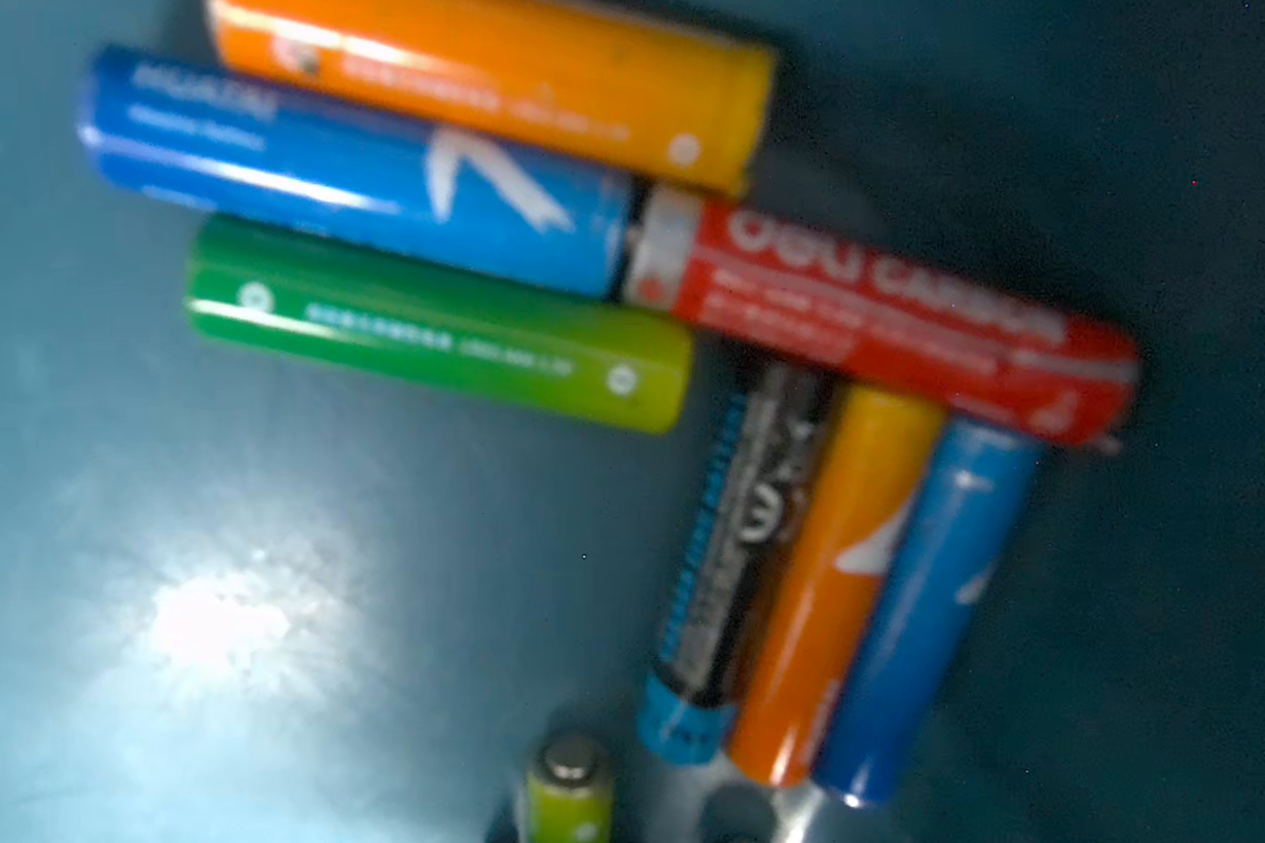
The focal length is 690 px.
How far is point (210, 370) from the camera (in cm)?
6.7
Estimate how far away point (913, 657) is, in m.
0.070
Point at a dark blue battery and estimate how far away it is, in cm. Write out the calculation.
Location: (211, 140)
Endpoints: (81, 108), (625, 239)
Apparent size = √((625 - 81)² + (239 - 108)²) = 560 px
Actual size ≈ 4.4 cm
Distance = focal length × actual size / apparent size = 690 × 4.4 / 560 = 5.4 cm
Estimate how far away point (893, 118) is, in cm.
6.2
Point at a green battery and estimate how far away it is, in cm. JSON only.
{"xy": [568, 786], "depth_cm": 8.1}
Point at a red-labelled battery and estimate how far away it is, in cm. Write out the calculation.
Location: (1027, 366)
Endpoints: (640, 240), (1131, 400)
Apparent size = √((1131 - 640)² + (400 - 240)²) = 516 px
Actual size ≈ 4.5 cm
Distance = focal length × actual size / apparent size = 690 × 4.5 / 516 = 6.0 cm
